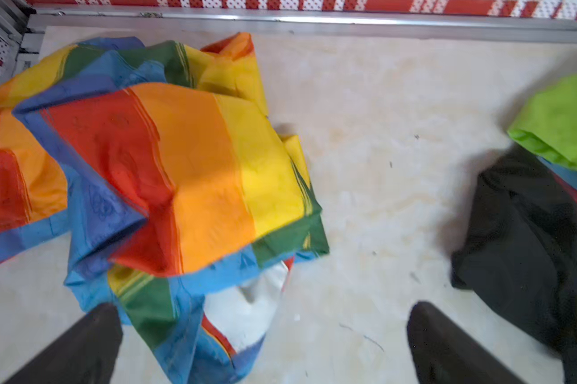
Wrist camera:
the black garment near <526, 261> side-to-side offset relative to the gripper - right by 23.9 cm
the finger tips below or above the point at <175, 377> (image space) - above
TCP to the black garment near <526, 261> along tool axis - 13.4 cm
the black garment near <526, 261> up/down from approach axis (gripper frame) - down by 11.7 cm
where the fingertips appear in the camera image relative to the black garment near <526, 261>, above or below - below
